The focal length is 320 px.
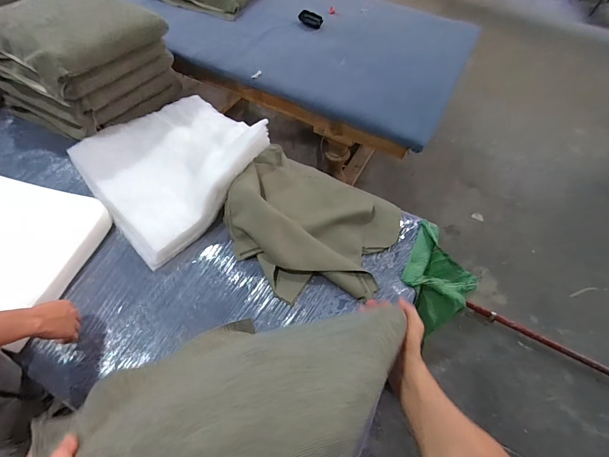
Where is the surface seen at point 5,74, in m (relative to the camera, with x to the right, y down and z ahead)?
(-0.959, -0.495, 1.052)

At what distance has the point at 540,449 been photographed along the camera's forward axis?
3.908 feet

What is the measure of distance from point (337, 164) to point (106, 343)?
108.4cm

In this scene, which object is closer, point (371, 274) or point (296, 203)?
point (371, 274)

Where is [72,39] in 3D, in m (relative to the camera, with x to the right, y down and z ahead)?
(-0.629, -0.510, 0.883)

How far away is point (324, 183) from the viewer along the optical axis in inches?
41.37

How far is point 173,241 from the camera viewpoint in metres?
0.876

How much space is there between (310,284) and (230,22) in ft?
4.177

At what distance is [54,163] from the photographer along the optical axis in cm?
107.4

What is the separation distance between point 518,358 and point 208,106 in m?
1.684

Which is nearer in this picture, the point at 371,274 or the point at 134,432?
the point at 134,432

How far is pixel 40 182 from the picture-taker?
1028 millimetres

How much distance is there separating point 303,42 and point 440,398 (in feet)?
4.690

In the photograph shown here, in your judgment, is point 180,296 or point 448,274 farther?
point 448,274

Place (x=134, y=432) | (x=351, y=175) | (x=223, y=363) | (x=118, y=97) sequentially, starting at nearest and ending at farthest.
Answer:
(x=134, y=432) < (x=223, y=363) < (x=118, y=97) < (x=351, y=175)

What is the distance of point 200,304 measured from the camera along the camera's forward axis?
0.832m

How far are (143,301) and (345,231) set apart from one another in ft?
1.904

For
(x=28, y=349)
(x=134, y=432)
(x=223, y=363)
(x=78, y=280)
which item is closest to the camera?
(x=134, y=432)

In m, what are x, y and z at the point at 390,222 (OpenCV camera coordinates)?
(0.273, -0.019, 0.997)

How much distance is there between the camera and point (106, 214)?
919 mm

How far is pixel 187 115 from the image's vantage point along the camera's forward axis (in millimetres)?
1200

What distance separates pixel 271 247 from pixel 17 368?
0.627m

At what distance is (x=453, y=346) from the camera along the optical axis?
1.466 metres
